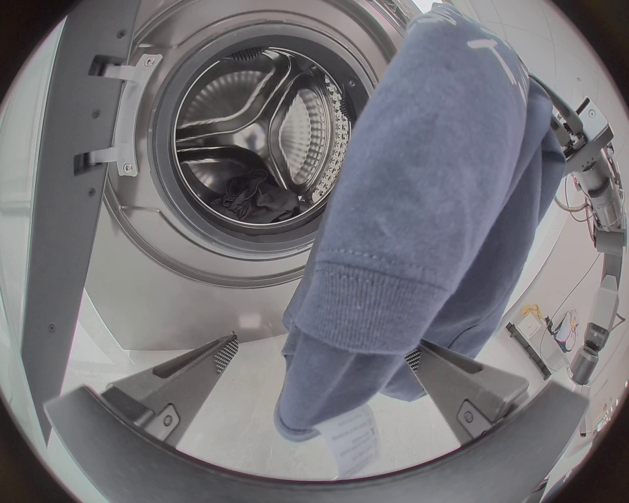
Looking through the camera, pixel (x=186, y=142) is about 31 centimetres away.
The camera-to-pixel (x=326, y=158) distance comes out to 50 centimetres.
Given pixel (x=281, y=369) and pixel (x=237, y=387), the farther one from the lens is pixel (x=281, y=369).
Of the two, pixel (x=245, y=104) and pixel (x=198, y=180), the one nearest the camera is pixel (x=245, y=104).
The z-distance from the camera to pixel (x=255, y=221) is 32 centimetres.
